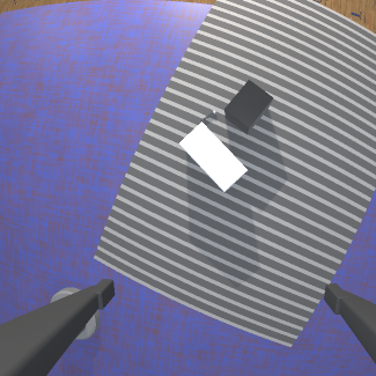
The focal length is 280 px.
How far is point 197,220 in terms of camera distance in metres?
0.383

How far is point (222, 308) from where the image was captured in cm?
38.1

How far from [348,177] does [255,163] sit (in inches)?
5.38

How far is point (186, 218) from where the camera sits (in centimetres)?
38.5

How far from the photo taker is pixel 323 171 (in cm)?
35.4

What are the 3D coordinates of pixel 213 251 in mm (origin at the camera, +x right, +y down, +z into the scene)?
(34, 88, 380)

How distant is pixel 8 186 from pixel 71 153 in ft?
0.490

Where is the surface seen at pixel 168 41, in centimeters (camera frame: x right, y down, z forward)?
(-3.4, -21.9, 38.3)

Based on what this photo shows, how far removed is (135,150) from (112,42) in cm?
18.4

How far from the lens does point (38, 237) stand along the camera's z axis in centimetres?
42.6

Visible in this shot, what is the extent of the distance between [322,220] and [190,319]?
0.242m

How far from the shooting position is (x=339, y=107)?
0.347 meters

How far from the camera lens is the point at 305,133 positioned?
0.356 m

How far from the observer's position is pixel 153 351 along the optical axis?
40.1cm

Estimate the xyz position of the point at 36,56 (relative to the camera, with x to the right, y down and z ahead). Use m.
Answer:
(-0.278, -0.235, 0.421)

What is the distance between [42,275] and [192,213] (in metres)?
0.289

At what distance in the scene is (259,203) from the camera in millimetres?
369
